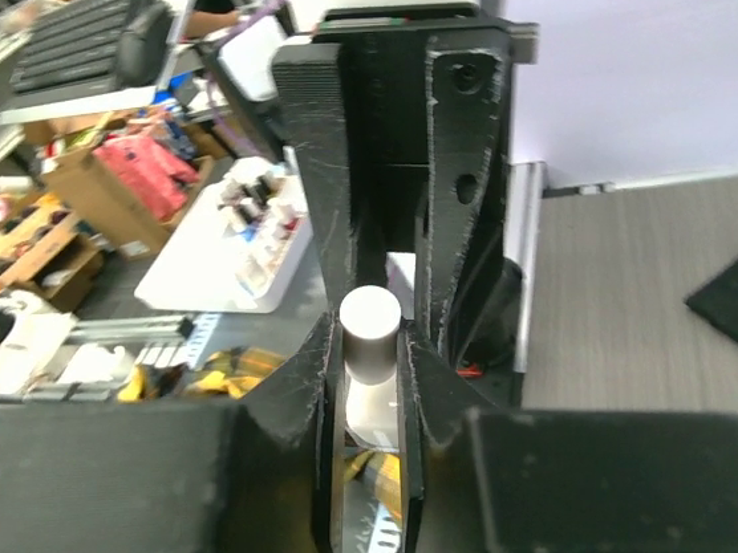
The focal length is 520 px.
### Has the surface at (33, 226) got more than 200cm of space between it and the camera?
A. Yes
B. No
A

